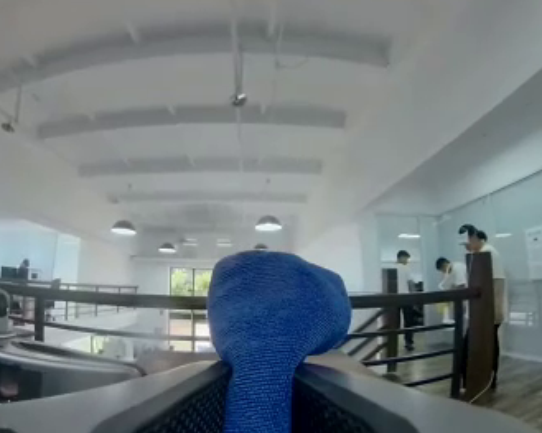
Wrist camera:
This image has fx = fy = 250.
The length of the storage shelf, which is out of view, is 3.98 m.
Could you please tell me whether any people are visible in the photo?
Yes, there are people.
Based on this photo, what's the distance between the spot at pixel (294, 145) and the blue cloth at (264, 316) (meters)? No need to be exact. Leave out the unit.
4.5
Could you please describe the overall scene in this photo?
The photo shows a bright indoor space with a white ceiling crossed by beams and several hanging lamps. A blue fabric-covered object fills the lower centre, with a dark railing behind it. A few people are standing on the right, near a wooden post and glass panels.
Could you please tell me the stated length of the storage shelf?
3.98 m
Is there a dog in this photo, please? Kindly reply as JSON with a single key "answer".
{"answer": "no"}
